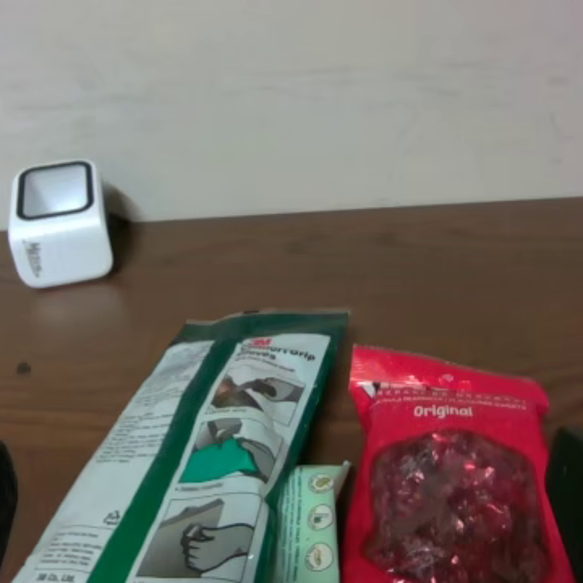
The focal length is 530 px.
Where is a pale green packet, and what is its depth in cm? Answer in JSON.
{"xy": [306, 531], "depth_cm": 23.6}
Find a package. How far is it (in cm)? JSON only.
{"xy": [174, 494], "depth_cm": 25.1}
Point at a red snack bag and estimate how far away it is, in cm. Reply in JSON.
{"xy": [451, 517], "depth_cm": 23.5}
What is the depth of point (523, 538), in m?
0.223
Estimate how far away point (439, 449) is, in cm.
26.0
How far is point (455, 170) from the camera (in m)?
0.581
